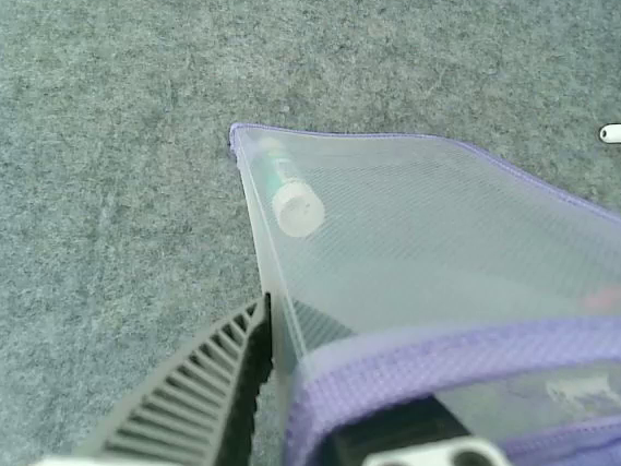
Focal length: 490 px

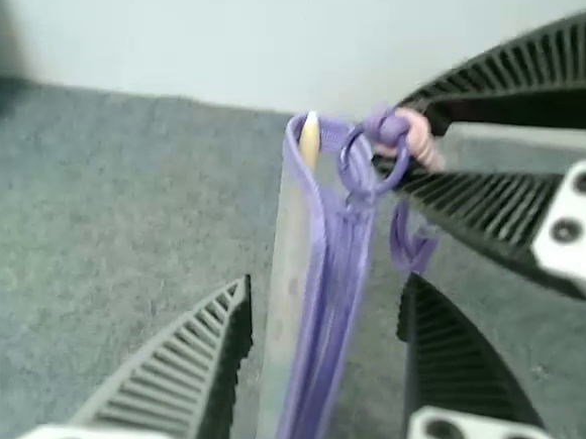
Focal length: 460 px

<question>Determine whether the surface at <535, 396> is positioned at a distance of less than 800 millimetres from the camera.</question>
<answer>Yes</answer>
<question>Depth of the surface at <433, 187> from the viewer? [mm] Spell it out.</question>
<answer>One hundred twenty-four millimetres</answer>
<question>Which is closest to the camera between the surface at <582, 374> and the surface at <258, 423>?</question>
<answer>The surface at <258, 423></answer>
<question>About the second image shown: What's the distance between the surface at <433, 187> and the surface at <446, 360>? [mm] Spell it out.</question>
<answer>Forty-nine millimetres</answer>
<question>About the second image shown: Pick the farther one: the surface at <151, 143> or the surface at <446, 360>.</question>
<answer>The surface at <151, 143></answer>
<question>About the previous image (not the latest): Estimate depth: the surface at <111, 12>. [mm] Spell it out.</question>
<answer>Two hundred seventy-eight millimetres</answer>
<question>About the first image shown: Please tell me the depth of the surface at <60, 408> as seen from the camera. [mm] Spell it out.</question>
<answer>Two hundred thirty-five millimetres</answer>
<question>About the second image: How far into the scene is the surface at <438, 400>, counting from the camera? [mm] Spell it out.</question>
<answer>Eighty-four millimetres</answer>
